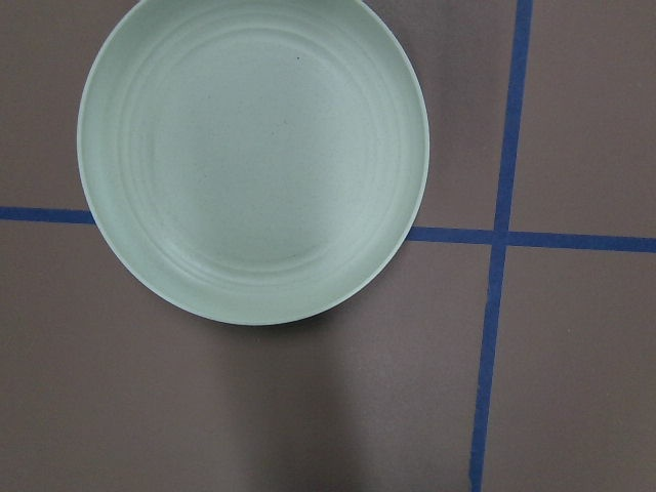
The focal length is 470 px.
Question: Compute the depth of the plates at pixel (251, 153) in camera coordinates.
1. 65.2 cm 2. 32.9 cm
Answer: 2

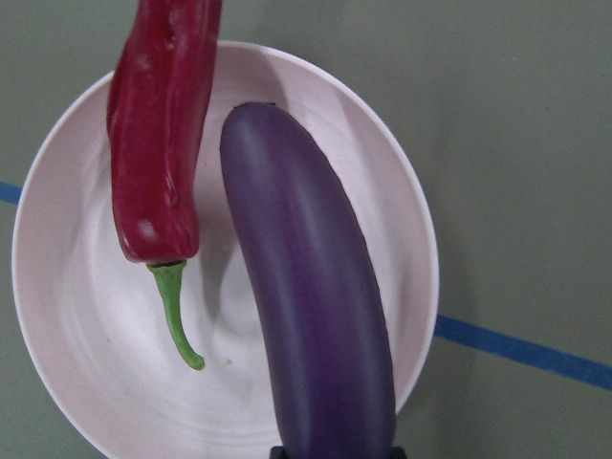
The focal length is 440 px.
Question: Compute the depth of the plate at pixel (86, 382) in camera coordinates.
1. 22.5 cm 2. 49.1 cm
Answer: 1

